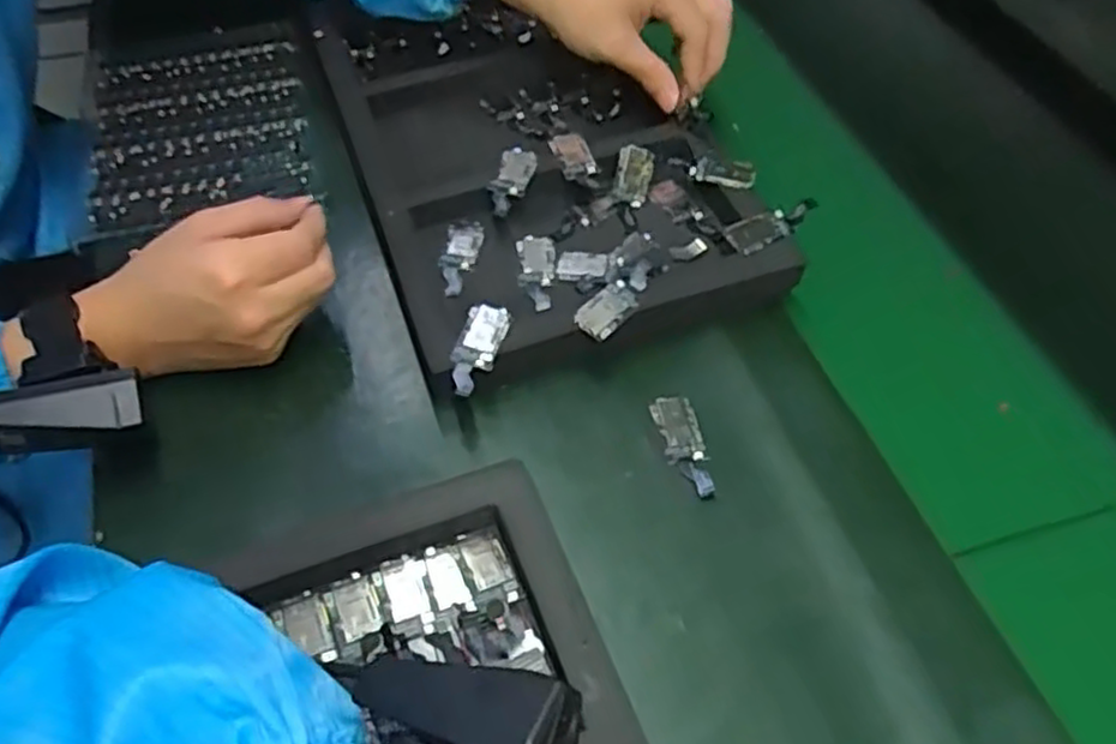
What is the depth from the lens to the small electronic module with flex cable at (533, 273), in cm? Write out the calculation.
Edges: (537, 236), (537, 311)
Physical size across the view ≈ 4.6 cm
Apparent size = 311 - 236 = 75 px
Focal length ≈ 830 px
Distance = focal length × physical size / apparent size = 830 × 4.6 / 75 = 50.9 cm
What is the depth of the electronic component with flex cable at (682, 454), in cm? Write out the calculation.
Edges: (666, 396), (704, 500)
Physical size across the view ≈ 5.8 cm
Apparent size = √((704 - 666)² + (500 - 396)²) = 111 px
Distance = focal length × physical size / apparent size = 830 × 5.8 / 111 = 43.4 cm
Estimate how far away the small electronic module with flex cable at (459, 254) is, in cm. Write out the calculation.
Edges: (471, 221), (447, 297)
Physical size across the view ≈ 4.8 cm
Apparent size = √((471 - 447)² + (297 - 221)²) = 80 px
Distance = focal length × physical size / apparent size = 830 × 4.8 / 80 = 49.8 cm
